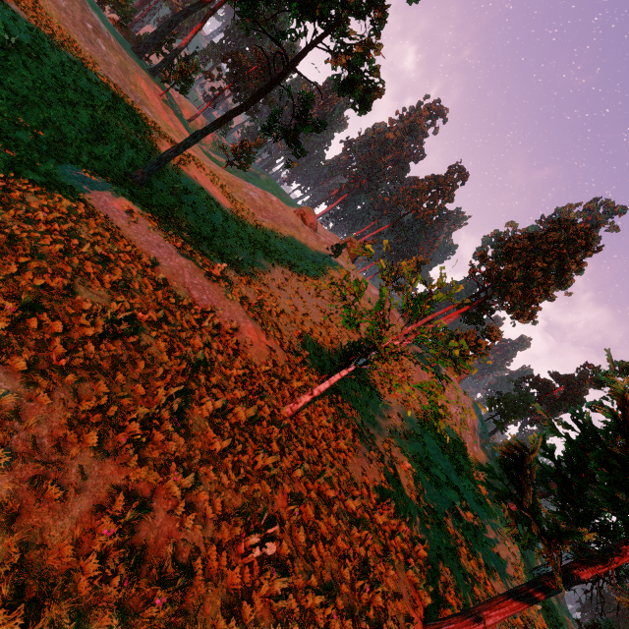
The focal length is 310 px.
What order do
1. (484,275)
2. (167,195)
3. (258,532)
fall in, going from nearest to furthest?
(258,532) < (167,195) < (484,275)

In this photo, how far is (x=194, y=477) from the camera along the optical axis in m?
5.89

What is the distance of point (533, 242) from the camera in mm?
37094

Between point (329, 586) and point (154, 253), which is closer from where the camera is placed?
point (329, 586)

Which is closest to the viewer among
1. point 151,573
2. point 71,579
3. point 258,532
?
point 71,579

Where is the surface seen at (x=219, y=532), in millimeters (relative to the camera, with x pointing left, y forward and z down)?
(1702, 5645, 3907)

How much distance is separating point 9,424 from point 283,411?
7.51 meters

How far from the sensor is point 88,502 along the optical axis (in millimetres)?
4586

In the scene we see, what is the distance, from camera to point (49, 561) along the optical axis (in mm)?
3916

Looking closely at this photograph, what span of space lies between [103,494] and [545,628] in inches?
727

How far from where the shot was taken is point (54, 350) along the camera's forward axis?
5914 millimetres

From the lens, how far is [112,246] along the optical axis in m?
11.7

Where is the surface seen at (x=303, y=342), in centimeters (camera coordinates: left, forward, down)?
(64, 1788, 159)

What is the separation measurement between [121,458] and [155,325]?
441 centimetres

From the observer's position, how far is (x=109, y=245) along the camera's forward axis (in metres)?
11.5

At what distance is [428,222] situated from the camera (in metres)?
67.8

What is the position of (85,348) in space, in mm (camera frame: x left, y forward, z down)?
(4717, 6492, 700)

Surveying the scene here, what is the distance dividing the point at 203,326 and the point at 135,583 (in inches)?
312

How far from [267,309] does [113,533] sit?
1363 centimetres

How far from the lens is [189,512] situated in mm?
5434

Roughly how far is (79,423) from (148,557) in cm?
232

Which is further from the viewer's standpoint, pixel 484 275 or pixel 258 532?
pixel 484 275
